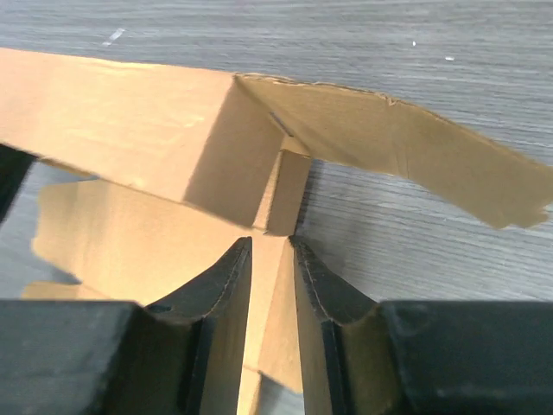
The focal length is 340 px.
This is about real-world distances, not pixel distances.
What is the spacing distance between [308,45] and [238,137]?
0.403ft

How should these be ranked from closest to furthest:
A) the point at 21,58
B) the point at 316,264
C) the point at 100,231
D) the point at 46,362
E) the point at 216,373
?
the point at 46,362 → the point at 216,373 → the point at 316,264 → the point at 21,58 → the point at 100,231

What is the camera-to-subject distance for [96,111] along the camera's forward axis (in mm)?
141

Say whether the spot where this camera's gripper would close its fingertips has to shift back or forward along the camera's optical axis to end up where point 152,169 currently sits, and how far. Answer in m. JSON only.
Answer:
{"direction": "back", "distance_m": 0.028}

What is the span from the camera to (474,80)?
0.18 metres

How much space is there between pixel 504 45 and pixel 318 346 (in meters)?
0.20

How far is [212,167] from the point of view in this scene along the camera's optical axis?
0.395 ft

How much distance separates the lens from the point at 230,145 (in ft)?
0.41

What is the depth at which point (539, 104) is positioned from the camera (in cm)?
17.1

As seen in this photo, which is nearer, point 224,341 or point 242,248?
point 224,341

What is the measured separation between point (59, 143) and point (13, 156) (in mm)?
87

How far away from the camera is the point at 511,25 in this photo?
17.6cm

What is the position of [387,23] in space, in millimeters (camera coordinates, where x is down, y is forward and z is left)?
(-109, 199, -65)

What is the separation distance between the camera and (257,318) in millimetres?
216

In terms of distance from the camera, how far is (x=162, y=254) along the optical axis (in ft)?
0.81

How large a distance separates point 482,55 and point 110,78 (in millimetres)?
187

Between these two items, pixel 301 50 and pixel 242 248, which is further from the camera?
pixel 301 50

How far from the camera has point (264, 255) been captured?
0.22 m

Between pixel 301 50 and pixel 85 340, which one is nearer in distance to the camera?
pixel 85 340

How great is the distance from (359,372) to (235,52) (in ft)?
0.77

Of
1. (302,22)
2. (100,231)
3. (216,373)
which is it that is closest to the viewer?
(216,373)

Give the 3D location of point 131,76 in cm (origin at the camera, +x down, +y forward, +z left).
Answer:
(-5.3, 13.7, 5.9)

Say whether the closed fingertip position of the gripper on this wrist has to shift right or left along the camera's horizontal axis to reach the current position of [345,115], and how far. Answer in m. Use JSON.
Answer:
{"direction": "right", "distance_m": 0.026}

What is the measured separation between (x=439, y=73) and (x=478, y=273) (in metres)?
0.11

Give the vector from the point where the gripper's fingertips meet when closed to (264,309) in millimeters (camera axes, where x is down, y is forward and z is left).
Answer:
(47, 65, 5)

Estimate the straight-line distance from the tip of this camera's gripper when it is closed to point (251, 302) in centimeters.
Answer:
8.3

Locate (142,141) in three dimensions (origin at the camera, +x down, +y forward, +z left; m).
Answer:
(-0.025, 0.127, 0.051)
